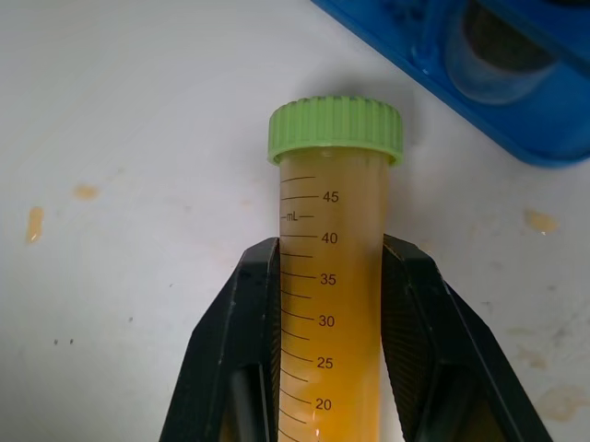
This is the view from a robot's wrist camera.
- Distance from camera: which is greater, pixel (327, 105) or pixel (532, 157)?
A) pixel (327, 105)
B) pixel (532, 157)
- B
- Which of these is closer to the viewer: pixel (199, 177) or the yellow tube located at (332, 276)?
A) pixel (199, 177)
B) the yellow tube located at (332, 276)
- B
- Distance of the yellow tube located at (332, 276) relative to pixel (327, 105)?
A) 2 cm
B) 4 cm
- B
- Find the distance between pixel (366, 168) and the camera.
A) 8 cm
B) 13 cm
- A
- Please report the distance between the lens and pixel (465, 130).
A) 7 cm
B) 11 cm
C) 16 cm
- B
